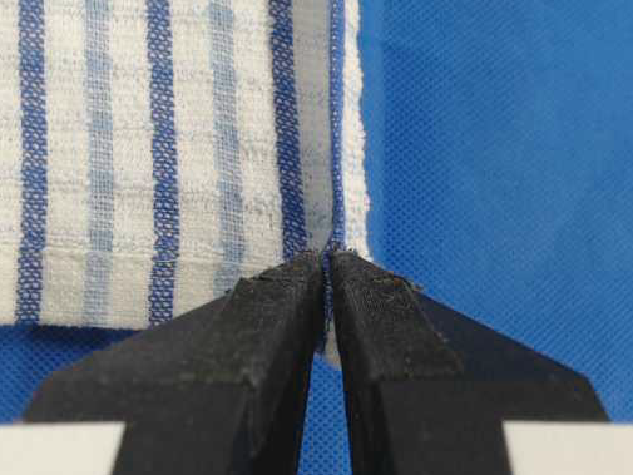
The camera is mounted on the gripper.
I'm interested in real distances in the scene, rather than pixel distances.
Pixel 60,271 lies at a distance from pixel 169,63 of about 2.0 in.
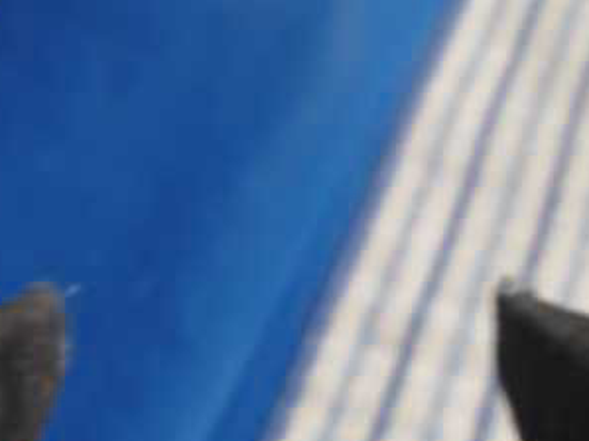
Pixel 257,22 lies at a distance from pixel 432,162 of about 4.0 in.
